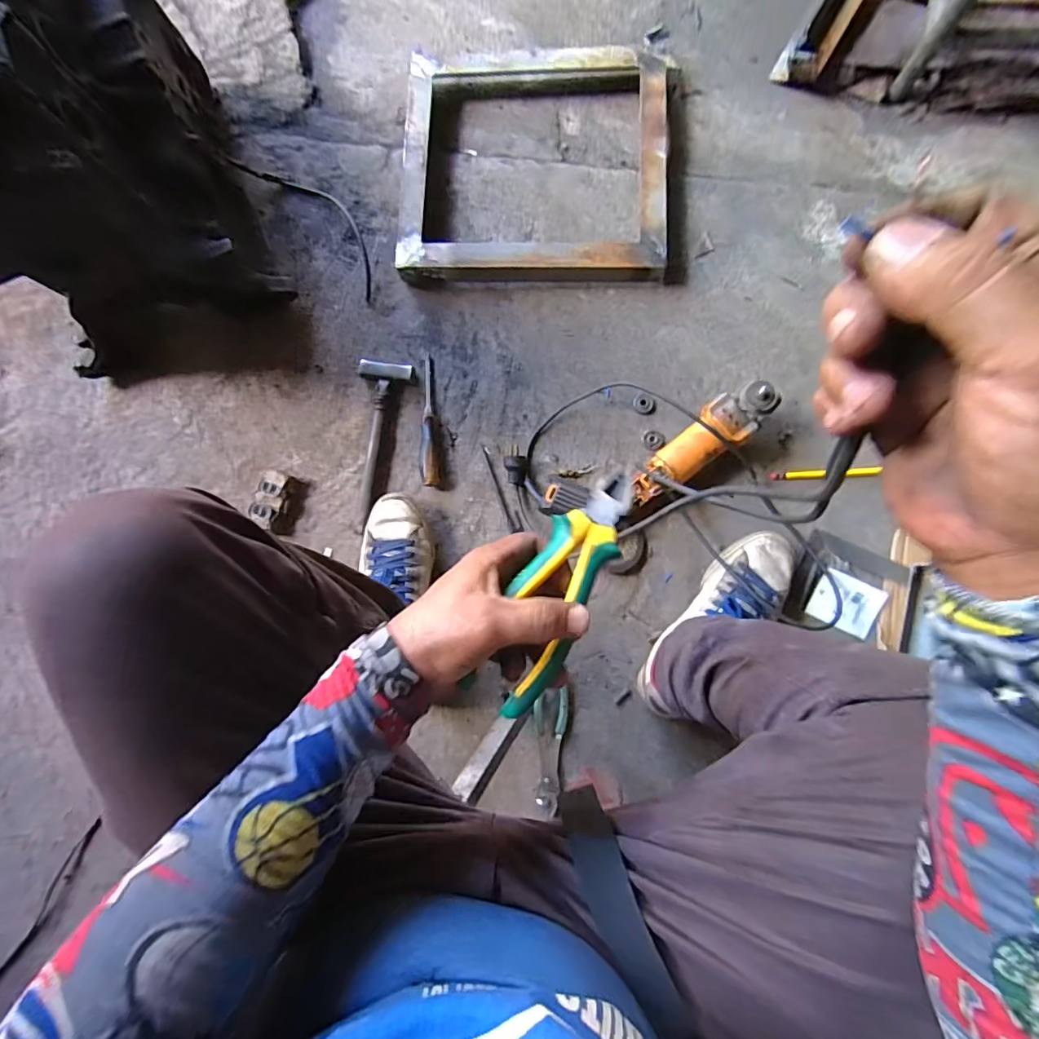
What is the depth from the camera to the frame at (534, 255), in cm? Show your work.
Edge pixels: (401, 163), (668, 163)
Actual size parallel to the image plane ≈ 40.4 cm
Size in the image = 668 - 401 = 267 px
Focal length ≈ 500 px
Depth = focal length × actual size / size in the image = 500 × 40.4 / 267 = 75.7 cm
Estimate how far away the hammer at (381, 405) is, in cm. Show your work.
Edge pixels: (363, 358), (362, 526)
Actual size parallel to the image plane ≈ 25.1 cm
Size in the image = √((363 - 362)² + (526 - 358)²) = 168 px
Depth = focal length × actual size / size in the image = 500 × 25.1 / 168 = 74.7 cm
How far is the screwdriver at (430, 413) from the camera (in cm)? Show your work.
Edge pixels: (431, 355), (431, 487)
Actual size parallel to the image plane ≈ 19.5 cm
Size in the image = 487 - 355 = 132 px
Depth = focal length × actual size / size in the image = 500 × 19.5 / 132 = 73.9 cm
